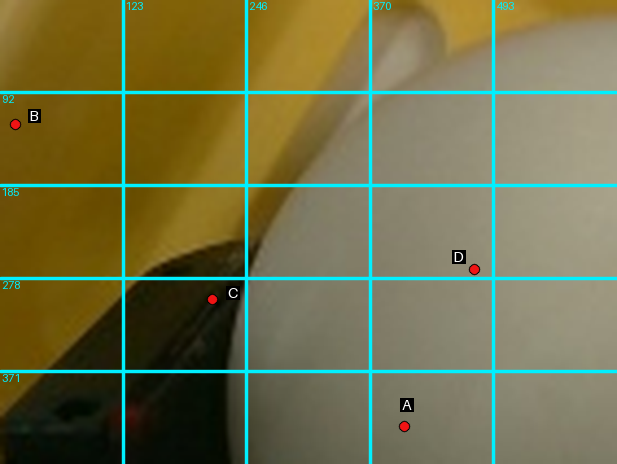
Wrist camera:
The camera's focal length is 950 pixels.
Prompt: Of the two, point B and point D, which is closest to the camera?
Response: That's point D.

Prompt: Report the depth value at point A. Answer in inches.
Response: Around 2.8 in.

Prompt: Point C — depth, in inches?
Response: It's roughly 3.5 in from the lens.

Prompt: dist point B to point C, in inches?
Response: Estimated: 1.2 in.

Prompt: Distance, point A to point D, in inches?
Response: Estimated: 0.5 in.

